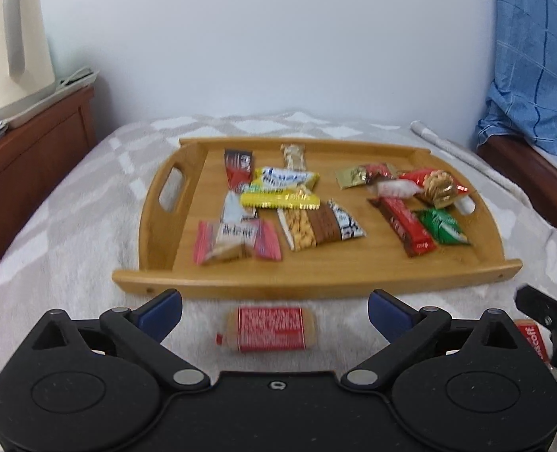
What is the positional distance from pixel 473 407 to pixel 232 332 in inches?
6.98

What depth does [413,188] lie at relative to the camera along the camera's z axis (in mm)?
293

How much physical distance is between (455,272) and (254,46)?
1.836ft

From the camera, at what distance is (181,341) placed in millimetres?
198

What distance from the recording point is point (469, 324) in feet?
0.269

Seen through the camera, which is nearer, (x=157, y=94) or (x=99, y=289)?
(x=99, y=289)

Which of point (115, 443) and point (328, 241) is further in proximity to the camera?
point (328, 241)

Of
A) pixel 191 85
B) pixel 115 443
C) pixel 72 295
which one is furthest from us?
pixel 191 85

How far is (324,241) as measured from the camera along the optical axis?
26.2 cm

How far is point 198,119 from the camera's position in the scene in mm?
562

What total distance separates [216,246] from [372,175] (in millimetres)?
203

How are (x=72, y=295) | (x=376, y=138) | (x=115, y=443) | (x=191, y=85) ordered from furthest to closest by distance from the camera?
1. (x=191, y=85)
2. (x=376, y=138)
3. (x=72, y=295)
4. (x=115, y=443)

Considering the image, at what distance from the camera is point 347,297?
0.232 meters

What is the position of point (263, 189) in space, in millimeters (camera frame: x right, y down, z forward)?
(-15, -35, 288)

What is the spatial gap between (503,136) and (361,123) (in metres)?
0.373

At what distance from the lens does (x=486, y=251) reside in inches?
9.90

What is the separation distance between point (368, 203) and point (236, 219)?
148 mm

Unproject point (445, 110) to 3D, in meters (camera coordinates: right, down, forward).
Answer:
(0.423, -0.289, 0.622)

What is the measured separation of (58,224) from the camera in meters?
0.299

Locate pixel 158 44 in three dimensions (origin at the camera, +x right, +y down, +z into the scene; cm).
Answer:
(-26.0, -39.2, 51.3)

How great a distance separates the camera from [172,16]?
0.476 meters

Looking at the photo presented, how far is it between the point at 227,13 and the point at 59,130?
1.322 feet

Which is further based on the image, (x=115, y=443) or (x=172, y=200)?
(x=172, y=200)
